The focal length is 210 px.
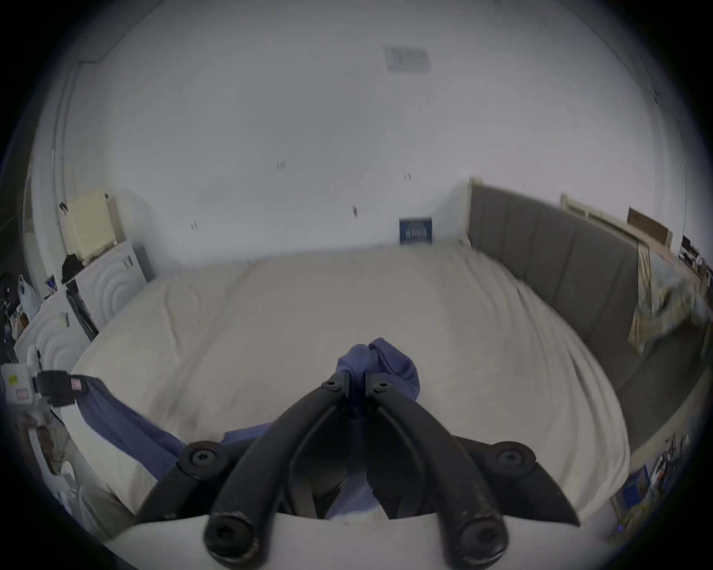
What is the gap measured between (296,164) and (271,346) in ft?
2.773

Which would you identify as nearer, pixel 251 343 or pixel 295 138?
pixel 251 343

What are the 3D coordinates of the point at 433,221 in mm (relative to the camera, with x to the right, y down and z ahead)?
(408, -338, 1043)

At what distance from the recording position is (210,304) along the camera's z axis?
0.687m

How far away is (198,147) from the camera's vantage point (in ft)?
2.573

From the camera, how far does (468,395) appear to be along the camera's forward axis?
1.090 feet

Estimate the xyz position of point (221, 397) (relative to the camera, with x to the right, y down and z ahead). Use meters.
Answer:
(-0.299, 0.250, 0.364)

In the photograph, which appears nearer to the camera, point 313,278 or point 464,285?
point 464,285

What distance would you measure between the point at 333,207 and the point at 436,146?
0.608m

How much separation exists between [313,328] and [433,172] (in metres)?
0.921

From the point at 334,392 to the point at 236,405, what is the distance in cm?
41.5

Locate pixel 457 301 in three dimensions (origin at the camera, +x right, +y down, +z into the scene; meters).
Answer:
(0.294, 0.048, 0.568)

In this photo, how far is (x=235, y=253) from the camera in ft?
3.647

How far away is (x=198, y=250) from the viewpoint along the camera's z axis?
1091mm

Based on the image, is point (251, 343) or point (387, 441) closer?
point (387, 441)

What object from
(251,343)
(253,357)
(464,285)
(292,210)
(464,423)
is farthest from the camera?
(292,210)

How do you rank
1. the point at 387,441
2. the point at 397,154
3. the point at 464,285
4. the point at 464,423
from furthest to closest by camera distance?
the point at 397,154 > the point at 464,285 > the point at 464,423 > the point at 387,441

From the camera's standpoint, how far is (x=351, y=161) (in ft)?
2.943

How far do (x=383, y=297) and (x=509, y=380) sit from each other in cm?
42.0

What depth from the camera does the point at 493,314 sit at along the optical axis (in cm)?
49.0

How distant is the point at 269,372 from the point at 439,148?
45.23 inches

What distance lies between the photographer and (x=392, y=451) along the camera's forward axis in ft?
0.203

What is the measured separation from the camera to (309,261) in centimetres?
94.7
